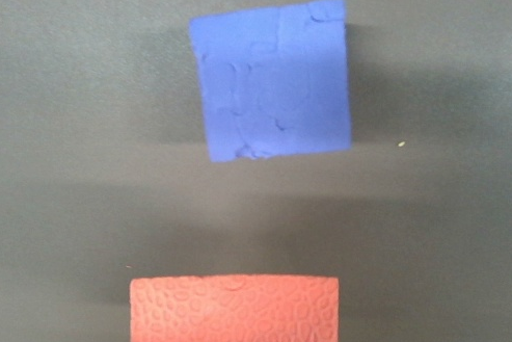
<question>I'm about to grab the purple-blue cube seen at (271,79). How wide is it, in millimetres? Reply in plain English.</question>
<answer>The width across the purple-blue cube seen at (271,79) works out to 61 millimetres.</answer>
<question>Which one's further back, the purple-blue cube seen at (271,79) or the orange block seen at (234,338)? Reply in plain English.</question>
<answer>Given the purple-blue cube seen at (271,79) and the orange block seen at (234,338), the farther one from the lens is the purple-blue cube.</answer>
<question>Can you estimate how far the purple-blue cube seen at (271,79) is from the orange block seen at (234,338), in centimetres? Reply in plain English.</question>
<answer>Straight-line distance, the orange block seen at (234,338) to the purple-blue cube seen at (271,79): 10.5 centimetres.</answer>
